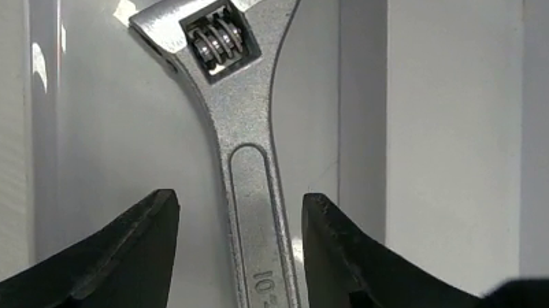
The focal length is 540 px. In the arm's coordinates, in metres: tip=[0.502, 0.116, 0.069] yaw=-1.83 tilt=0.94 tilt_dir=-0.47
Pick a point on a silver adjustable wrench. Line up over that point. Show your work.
Silver adjustable wrench: at (244, 78)
Going straight down, the gripper lands at: (213, 195)
Error right in the picture ≈ 0.009 m
Error up in the picture ≈ 0.040 m
Picture right, in the arm's axes = (cos(yaw), sin(yaw)) = (cos(-1.83), sin(-1.83)) = (-0.256, -0.967)
Picture up, in the arm's axes = (-sin(yaw), cos(yaw)) = (0.967, -0.256)
Move = error right × picture right + error up × picture up = 0.009 × (-0.256, -0.967) + 0.040 × (0.967, -0.256) = (0.036, -0.019) m
New position = tip + move = (0.502, 0.116) + (0.036, -0.019) = (0.538, 0.097) m
Distance to move = √(0.036² + (-0.019)²) = 0.041 m
Lined up before the move (within 0.02 m)? 0.041 ≥ 0.02, so no
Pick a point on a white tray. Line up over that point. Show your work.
White tray: at (363, 78)
Going straight down, the gripper lands at: (213, 195)
Error right in the picture ≈ 0.052 m
Error up in the picture ≈ 0.042 m
Picture right, in the arm's axes = (cos(yaw), sin(yaw)) = (cos(-1.83), sin(-1.83)) = (-0.256, -0.967)
Picture up, in the arm's axes = (-sin(yaw), cos(yaw)) = (0.967, -0.256)
Move = error right × picture right + error up × picture up = 0.052 × (-0.256, -0.967) + 0.042 × (0.967, -0.256) = (0.027, -0.061) m
New position = tip + move = (0.502, 0.116) + (0.027, -0.061) = (0.529, 0.055) m
Distance to move = √(0.027² + (-0.061)²) = 0.067 m
Lined up before the move (within 0.02 m)? 0.067 ≥ 0.02, so no
